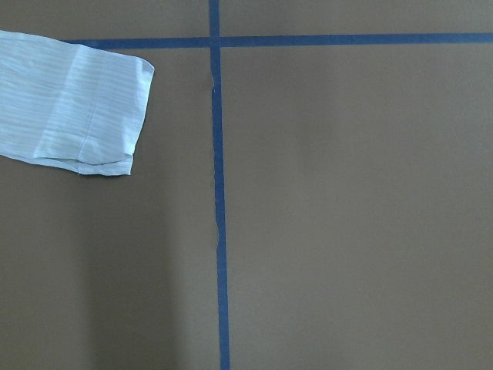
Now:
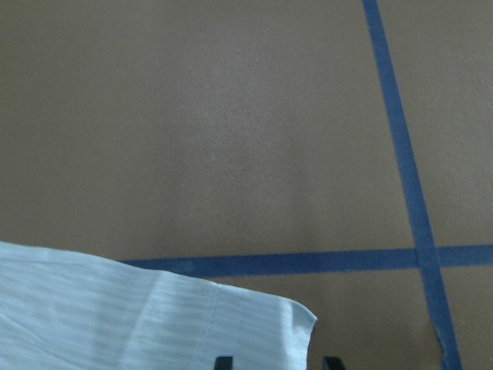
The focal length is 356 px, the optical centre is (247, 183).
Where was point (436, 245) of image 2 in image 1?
[220, 35]
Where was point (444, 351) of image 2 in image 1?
[213, 84]
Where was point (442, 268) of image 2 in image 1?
[221, 47]
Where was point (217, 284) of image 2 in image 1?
[107, 51]
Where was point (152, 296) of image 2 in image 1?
[76, 56]
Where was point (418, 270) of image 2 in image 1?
[209, 48]
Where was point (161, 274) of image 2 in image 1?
[80, 46]
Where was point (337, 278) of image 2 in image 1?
[168, 51]
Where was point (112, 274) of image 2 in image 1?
[56, 46]
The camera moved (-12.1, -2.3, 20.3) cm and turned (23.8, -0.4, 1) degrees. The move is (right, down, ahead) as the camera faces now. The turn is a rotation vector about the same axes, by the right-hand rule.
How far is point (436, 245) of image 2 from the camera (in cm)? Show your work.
Same point in image 1: (220, 35)
Lens distortion: small
Corrected for the turn = (220, 35) rotated by (-23.8, 0.4, -1) degrees = (223, 191)
Parallax in x = 223 - 436 = -213 px
Pixels from centre = 223 - 247 = -24 px
Depth = (focal length * move right - pixels from centre * move ahead) / parallax = (356 * (-12.1) - (-24) * 20.3) / (-213) = (-4307.6 - (-487.2)) / (-213) = -3820.4 / (-213) = 17.9 cm
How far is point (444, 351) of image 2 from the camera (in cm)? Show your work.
Same point in image 1: (213, 84)
Lens distortion: small
Corrected for the turn = (213, 84) rotated by (-23.8, 0.4, -1) degrees = (216, 235)
Parallax in x = 216 - 444 = -228 px
Pixels from centre = 216 - 247 = -31 px
Depth = (focal length * move right - pixels from centre * move ahead) / parallax = (356 * (-12.1) - (-31) * 20.3) / (-228) = (-4307.6 - (-629.3)) / (-228) = -3678.3 / (-228) = 16.1 cm
